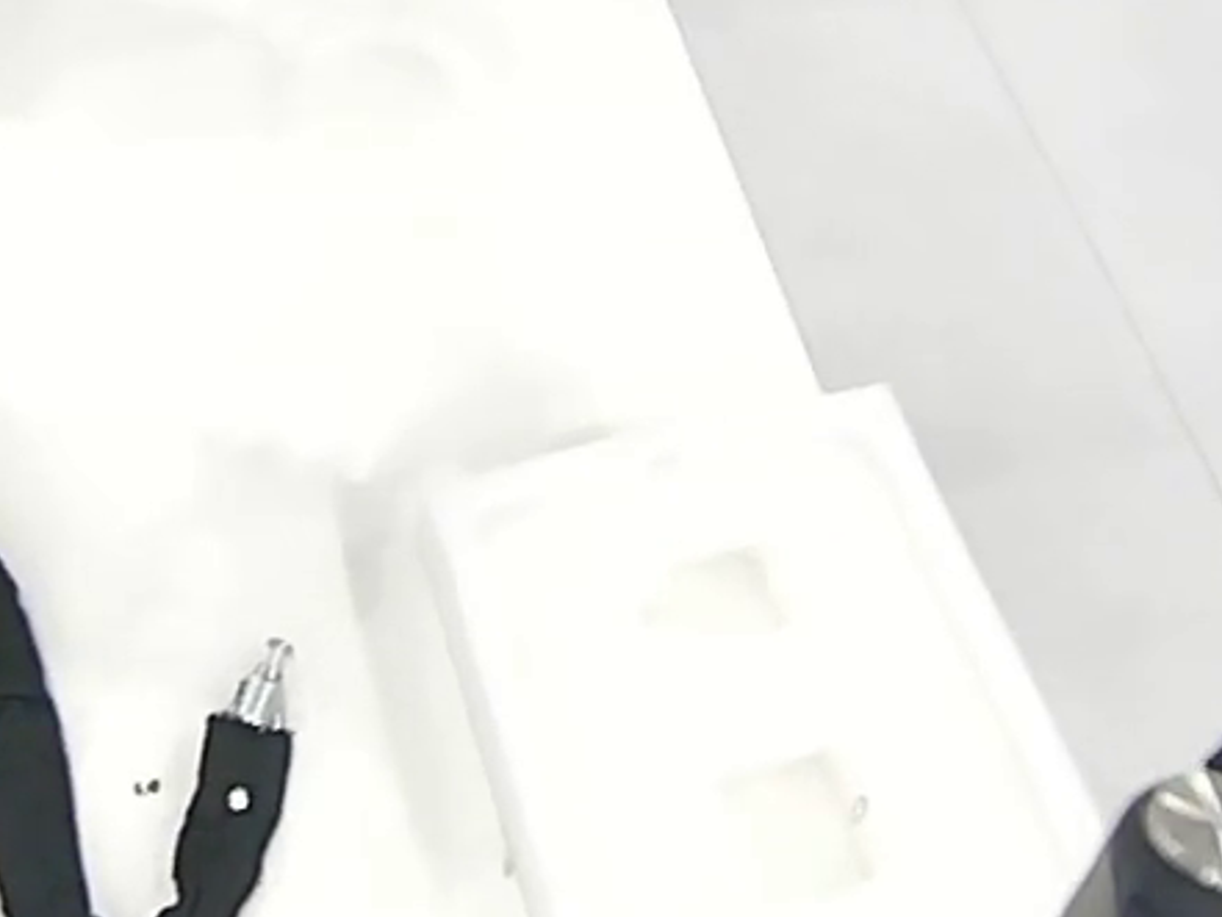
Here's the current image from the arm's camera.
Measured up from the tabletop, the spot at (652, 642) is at 0.03 m.
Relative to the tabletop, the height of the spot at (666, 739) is 0.03 m.
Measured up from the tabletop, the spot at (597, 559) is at 0.03 m.
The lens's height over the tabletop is 0.50 m.
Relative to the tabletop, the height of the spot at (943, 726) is 0.04 m.
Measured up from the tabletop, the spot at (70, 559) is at 0.00 m.
